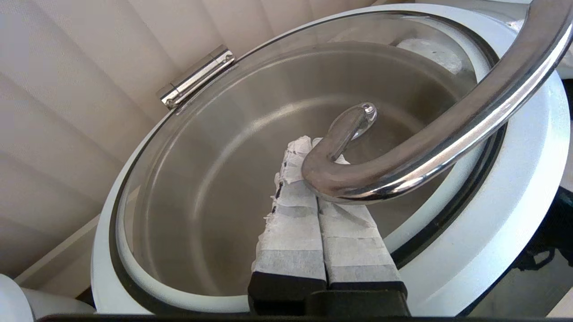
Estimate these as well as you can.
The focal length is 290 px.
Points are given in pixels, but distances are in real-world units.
The distance from pixel (161, 65) to pixel (24, 52) is 141mm.
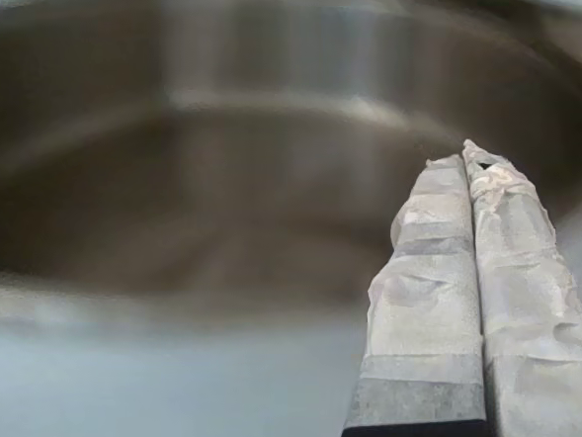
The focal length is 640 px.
The distance from pixel (266, 140) to pixel (70, 125) is 113mm.
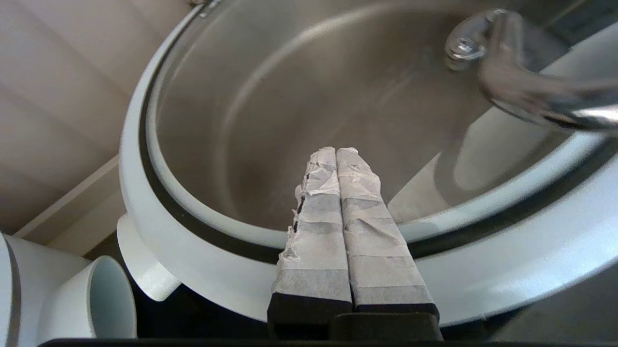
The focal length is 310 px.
The distance from pixel (57, 100) to pixel (28, 303) is 244mm.
